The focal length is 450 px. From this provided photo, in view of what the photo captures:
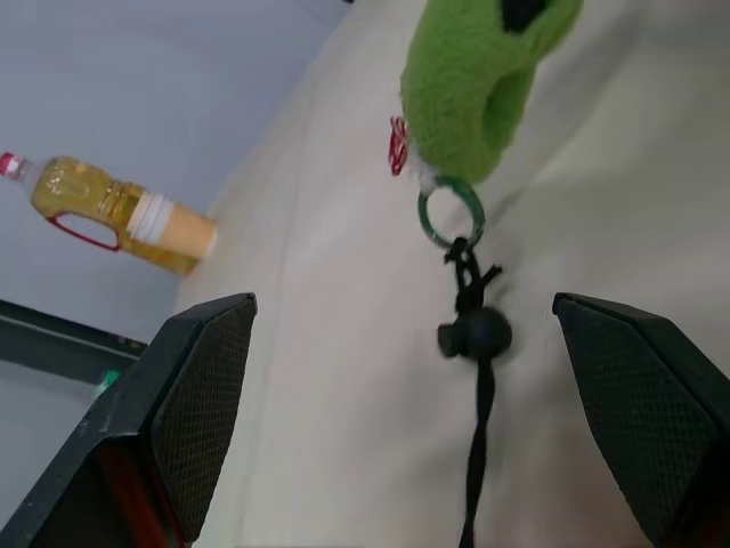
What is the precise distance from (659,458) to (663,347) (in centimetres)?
1.7

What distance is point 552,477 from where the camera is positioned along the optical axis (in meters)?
0.11

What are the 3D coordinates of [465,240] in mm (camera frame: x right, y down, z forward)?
(30, -11, 136)

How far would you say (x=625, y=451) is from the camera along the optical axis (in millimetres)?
77

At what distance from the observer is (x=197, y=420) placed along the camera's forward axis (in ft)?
0.23

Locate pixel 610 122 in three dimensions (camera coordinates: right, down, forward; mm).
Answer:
(77, -48, 140)

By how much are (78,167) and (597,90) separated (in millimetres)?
653

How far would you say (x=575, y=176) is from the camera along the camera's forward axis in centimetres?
14.3

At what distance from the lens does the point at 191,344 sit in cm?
7.1

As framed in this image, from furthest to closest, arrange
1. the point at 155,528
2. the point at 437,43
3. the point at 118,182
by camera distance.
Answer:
the point at 118,182 → the point at 437,43 → the point at 155,528

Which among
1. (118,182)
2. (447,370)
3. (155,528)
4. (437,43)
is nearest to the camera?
(155,528)

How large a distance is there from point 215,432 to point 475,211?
3.64 inches

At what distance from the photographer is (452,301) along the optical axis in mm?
166

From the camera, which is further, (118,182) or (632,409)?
(118,182)

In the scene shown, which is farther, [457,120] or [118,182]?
[118,182]

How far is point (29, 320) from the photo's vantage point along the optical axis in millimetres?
790

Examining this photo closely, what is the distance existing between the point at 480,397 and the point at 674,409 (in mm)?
75

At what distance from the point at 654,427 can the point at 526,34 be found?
0.323 feet

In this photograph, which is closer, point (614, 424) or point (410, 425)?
point (614, 424)

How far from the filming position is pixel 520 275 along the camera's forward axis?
146mm

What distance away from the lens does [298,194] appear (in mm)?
397

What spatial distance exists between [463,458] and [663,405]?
7.6cm

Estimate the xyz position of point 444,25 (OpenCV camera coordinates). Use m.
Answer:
(0.020, -0.064, 0.115)
